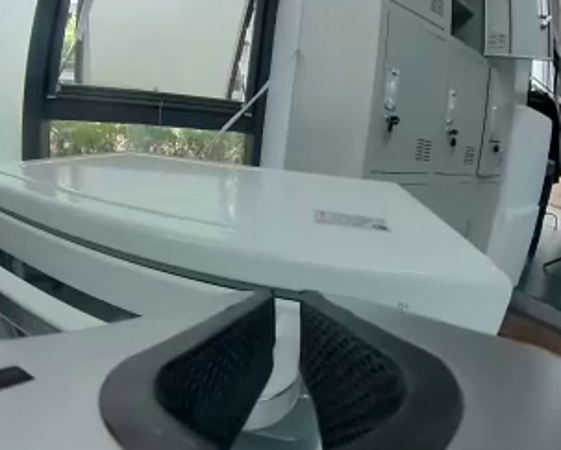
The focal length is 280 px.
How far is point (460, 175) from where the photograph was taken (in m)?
0.85

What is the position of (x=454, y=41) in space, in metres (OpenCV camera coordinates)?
(0.550, -0.540, 0.654)

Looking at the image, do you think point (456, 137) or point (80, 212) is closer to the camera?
point (80, 212)

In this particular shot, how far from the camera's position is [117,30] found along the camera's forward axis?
88.9 centimetres

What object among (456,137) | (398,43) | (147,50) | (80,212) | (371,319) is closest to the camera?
(371,319)

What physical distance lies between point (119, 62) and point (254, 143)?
2.288ft

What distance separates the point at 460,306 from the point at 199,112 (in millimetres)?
1153

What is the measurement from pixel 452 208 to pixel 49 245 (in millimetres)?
1054

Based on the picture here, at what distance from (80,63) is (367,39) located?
1.13 meters

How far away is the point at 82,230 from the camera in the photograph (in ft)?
0.50

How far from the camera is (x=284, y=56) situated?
95.1 cm

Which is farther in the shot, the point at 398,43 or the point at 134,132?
the point at 134,132

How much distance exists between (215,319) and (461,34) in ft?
4.11

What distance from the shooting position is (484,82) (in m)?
0.78

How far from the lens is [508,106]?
0.89 metres

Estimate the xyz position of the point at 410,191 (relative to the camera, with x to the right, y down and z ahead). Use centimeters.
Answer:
(37.0, -8.4, 75.4)

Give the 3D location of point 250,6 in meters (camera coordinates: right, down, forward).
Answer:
(-0.149, -1.018, 1.054)

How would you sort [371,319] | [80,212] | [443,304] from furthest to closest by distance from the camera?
1. [80,212]
2. [443,304]
3. [371,319]

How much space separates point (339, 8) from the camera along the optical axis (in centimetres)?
63.5

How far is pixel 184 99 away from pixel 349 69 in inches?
27.50

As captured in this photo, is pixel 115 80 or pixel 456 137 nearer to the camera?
pixel 456 137

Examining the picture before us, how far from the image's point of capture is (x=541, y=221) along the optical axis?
1798mm

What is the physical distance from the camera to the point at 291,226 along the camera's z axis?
16.8 cm
